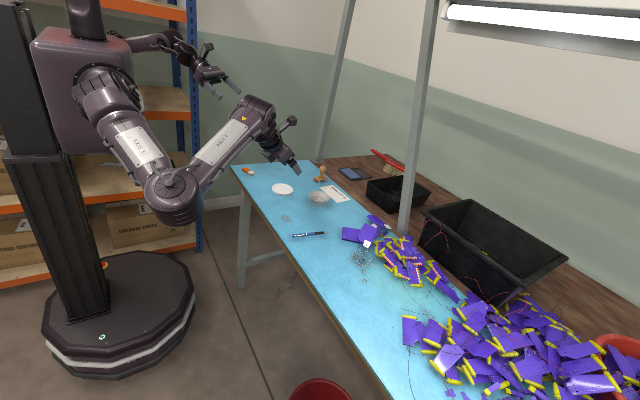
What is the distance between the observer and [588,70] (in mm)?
983

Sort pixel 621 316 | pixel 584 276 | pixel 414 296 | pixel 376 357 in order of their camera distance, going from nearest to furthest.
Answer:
pixel 376 357 → pixel 414 296 → pixel 621 316 → pixel 584 276

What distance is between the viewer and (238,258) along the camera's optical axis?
58.64 inches

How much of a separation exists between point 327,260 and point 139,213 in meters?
1.231

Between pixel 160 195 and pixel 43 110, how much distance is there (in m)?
0.502

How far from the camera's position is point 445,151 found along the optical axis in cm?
146.8

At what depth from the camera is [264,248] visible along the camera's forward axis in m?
1.927

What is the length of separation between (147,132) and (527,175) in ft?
4.492

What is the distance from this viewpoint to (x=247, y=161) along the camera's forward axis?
6.973ft

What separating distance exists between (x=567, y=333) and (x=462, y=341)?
0.918ft

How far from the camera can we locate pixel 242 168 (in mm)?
1205

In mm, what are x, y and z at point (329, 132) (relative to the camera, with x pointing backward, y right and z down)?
(-2273, 77, -548)

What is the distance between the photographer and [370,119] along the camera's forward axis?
187.8cm

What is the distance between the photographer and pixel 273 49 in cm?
179.2

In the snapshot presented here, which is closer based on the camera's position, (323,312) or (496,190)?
(496,190)

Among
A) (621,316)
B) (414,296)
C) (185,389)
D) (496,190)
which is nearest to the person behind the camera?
(414,296)

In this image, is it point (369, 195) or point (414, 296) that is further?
point (369, 195)

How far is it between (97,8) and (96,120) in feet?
1.120

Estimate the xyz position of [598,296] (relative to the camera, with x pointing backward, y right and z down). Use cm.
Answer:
(-95.5, 95.0, 32.9)

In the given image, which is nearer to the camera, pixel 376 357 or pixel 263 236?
pixel 376 357

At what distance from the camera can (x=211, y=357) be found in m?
1.267

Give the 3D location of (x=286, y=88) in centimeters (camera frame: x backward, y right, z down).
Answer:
(-198.0, -23.7, -78.8)

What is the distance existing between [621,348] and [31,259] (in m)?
2.243
